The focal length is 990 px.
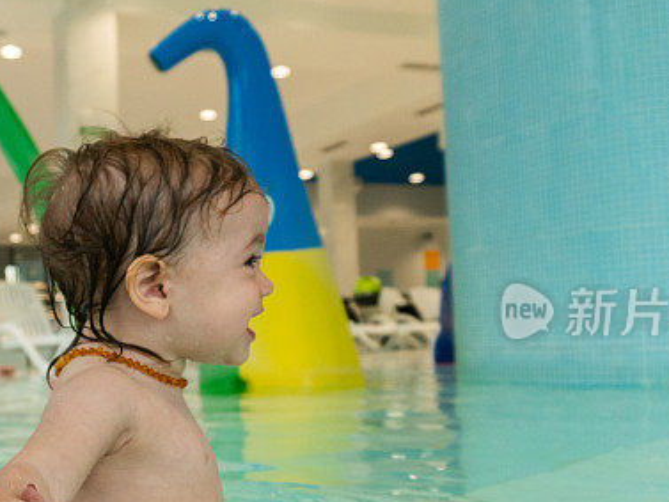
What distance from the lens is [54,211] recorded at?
151cm

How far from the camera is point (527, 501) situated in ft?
7.02

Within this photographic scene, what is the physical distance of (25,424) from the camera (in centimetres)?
410

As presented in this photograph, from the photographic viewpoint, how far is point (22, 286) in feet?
29.6

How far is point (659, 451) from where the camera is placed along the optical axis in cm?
276

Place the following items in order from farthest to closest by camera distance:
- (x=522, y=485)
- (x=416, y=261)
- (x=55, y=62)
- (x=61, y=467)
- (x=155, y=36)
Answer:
(x=416, y=261), (x=155, y=36), (x=55, y=62), (x=522, y=485), (x=61, y=467)

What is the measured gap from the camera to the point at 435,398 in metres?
4.82

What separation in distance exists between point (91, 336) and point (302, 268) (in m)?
3.64

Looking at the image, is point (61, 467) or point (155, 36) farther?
point (155, 36)

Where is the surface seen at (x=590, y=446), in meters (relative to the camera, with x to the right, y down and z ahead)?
(0.72, 0.56, 2.94)

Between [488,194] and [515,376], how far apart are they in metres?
1.02

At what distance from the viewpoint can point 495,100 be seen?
224 inches

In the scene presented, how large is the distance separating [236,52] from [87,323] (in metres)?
3.90

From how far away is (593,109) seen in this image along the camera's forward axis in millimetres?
5275

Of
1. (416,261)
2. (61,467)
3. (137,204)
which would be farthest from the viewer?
(416,261)

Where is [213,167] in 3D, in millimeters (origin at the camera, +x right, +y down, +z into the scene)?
(-191, -132, 1561)

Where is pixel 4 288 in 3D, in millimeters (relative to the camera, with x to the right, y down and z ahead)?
(-2996, 331, 8682)

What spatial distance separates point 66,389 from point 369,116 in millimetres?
16157

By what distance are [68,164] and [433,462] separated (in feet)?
5.07

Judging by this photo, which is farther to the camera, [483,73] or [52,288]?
[483,73]

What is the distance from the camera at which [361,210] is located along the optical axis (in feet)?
84.0

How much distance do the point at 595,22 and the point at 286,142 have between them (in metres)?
1.64
